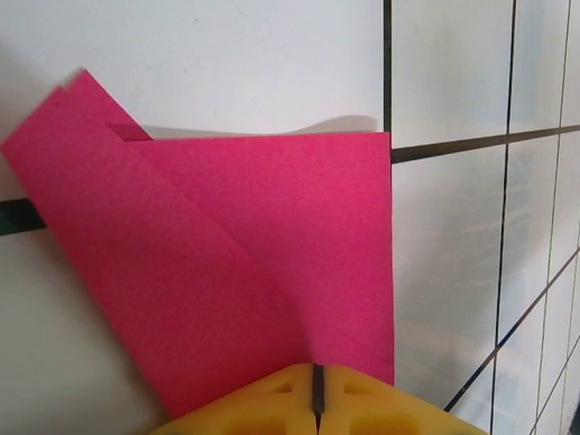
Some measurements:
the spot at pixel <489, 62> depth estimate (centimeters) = 16.2
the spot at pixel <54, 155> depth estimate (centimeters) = 5.6
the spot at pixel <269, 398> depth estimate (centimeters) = 7.5
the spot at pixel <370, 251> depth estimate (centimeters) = 10.7
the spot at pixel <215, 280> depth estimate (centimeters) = 7.6
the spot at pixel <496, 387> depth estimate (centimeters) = 21.4
